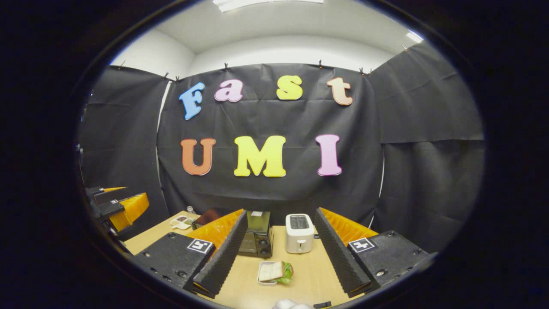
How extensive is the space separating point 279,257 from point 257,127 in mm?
874

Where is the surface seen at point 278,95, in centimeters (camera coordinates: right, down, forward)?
(1.8, -51.9, 91.1)

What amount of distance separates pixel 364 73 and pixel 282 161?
1276 mm

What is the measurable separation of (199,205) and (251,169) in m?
0.529

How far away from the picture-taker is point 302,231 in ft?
1.620

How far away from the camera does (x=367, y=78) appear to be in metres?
0.871

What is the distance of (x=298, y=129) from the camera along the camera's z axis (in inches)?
35.19

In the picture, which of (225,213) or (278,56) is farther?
(278,56)

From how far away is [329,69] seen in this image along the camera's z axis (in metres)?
0.920

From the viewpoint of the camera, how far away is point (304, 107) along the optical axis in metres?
0.899

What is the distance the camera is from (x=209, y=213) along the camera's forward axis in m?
0.590

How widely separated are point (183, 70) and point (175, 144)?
0.980 meters

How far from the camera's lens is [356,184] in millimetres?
834

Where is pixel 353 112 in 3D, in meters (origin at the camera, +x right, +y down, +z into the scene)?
(0.575, -0.381, 0.848)

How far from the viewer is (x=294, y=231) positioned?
1.610 feet

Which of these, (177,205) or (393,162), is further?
(177,205)

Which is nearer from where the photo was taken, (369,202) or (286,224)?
(286,224)
